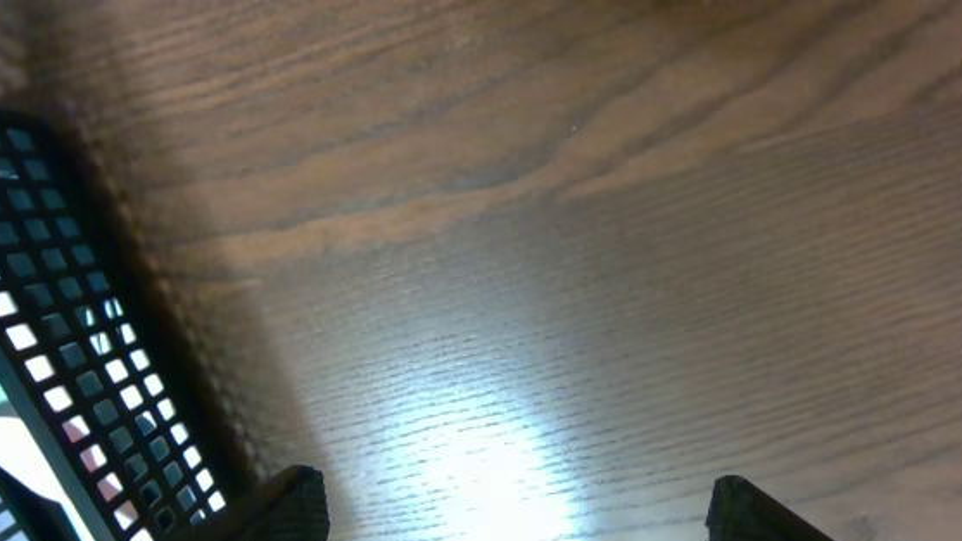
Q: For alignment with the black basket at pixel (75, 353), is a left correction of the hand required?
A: Yep.
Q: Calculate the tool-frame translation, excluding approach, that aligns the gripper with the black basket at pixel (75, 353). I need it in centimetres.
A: Left: 16.8 centimetres, then down: 3.2 centimetres.
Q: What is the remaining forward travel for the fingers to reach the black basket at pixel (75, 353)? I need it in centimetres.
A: 11.3 centimetres.
